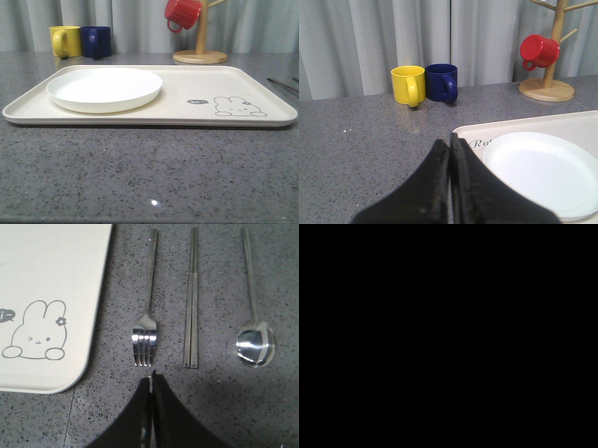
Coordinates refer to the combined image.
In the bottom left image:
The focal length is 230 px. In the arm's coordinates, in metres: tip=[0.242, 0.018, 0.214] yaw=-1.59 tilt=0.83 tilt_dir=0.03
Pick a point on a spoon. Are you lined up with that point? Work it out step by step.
Spoon: at (254, 326)
Spot straight below the gripper: (161, 417)
Offset right in the image: about 0.099 m
Offset up in the image: about 0.086 m
Image right, in the arm's axes = (cos(yaw), sin(yaw)) = (cos(-1.59), sin(-1.59)) = (-0.019, -1.000)
Image up, in the arm's axes = (-sin(yaw), cos(yaw)) = (1.000, -0.019)
Move = offset right * image right + offset up * image up = 0.099 * (-0.019, -1.000) + 0.086 * (1.000, -0.019) = (0.084, -0.101) m
Goal = tip + move = (0.242, 0.018) + (0.084, -0.101) = (0.326, -0.083) m
Distance to move = sqrt(0.084^2 + (-0.101)^2) = 0.131 m
Lined up (within 0.02 m)? 0.131 >= 0.02, so no
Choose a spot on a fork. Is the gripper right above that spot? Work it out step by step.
Fork: at (145, 317)
Spot straight below the gripper: (161, 417)
Offset right in the image: about -0.012 m
Offset up in the image: about 0.096 m
Image right, in the arm's axes = (cos(yaw), sin(yaw)) = (cos(-1.59), sin(-1.59)) = (-0.019, -1.000)
Image up, in the arm's axes = (-sin(yaw), cos(yaw)) = (1.000, -0.019)
Move = offset right * image right + offset up * image up = -0.012 * (-0.019, -1.000) + 0.096 * (1.000, -0.019) = (0.096, 0.010) m
Goal = tip + move = (0.242, 0.018) + (0.096, 0.010) = (0.338, 0.028) m
Distance to move = sqrt(0.096^2 + 0.010^2) = 0.097 m
Lined up (within 0.02 m)? 0.097 >= 0.02, so no
